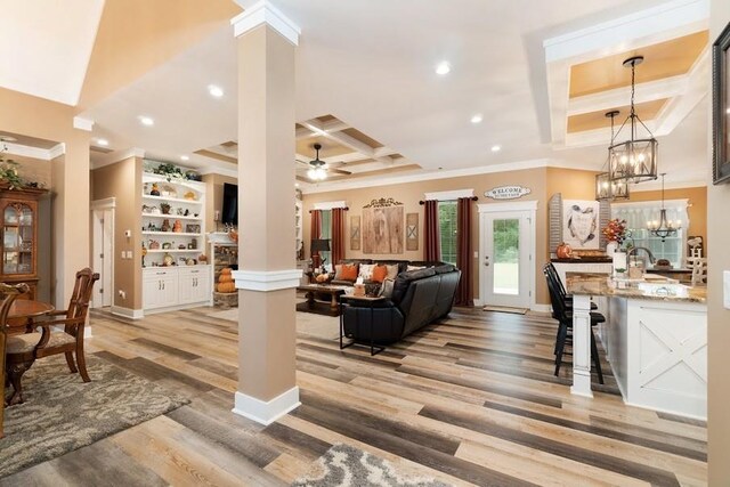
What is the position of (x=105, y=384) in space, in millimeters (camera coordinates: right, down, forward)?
(-2374, 1294, 2975)

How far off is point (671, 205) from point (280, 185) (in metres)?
9.10

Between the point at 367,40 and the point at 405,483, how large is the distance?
313 centimetres

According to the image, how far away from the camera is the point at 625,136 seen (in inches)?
199

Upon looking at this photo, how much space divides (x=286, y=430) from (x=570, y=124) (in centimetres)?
550

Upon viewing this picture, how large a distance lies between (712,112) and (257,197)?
2.37m

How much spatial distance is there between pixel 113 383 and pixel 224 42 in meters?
3.20

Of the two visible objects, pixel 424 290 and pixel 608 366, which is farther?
pixel 424 290

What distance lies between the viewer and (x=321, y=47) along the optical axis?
9.19 ft

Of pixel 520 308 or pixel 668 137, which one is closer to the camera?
pixel 668 137

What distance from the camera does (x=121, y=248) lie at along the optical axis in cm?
604

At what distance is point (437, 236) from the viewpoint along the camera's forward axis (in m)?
7.27

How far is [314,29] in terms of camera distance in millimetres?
2582

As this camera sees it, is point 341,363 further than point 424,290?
No

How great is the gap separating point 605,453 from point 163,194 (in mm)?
7361

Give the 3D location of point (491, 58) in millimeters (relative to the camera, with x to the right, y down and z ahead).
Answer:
(1136, -1666, 2932)

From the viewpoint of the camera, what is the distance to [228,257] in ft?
23.9

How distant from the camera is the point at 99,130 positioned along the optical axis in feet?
15.8

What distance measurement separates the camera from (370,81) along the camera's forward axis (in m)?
3.34

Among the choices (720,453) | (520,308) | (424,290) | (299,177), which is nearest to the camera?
(720,453)

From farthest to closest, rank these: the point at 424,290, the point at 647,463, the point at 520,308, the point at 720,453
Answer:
the point at 520,308, the point at 424,290, the point at 647,463, the point at 720,453

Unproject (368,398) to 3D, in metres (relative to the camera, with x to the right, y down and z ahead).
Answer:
(0.03, 1.29, 2.71)

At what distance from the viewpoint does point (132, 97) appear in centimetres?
373
